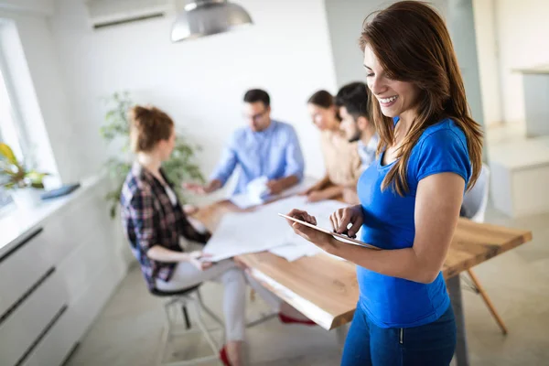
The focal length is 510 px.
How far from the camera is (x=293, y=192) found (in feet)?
9.74

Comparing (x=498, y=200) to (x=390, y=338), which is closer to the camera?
(x=390, y=338)

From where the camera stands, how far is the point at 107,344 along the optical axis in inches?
126

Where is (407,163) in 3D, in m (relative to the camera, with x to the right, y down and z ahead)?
(0.29, -0.04, 1.10)

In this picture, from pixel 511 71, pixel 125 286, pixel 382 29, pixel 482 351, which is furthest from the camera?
pixel 125 286

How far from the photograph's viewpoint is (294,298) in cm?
169

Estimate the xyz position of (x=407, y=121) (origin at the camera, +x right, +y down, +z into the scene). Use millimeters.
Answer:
(311, -144, 1190)

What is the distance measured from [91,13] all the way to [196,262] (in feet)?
9.36

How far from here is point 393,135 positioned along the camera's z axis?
1297 mm

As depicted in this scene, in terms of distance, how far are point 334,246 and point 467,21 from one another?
9.49 ft

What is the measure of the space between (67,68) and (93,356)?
2.44 m

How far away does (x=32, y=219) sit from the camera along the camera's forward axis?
2.93 m

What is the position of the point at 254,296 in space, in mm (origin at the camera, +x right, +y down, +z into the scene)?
(-134, 775, 3465)

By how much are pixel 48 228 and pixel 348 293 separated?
210 centimetres

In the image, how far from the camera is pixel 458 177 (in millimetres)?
1021

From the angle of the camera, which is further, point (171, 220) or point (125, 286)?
point (125, 286)

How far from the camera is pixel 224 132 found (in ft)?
14.7

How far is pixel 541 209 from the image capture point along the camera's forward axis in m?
3.68

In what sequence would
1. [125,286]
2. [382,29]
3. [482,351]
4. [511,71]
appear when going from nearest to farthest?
[382,29] → [482,351] → [511,71] → [125,286]

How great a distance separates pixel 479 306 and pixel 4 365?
247cm

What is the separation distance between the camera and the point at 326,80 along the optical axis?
4445mm

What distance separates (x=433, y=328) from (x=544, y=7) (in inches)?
98.3
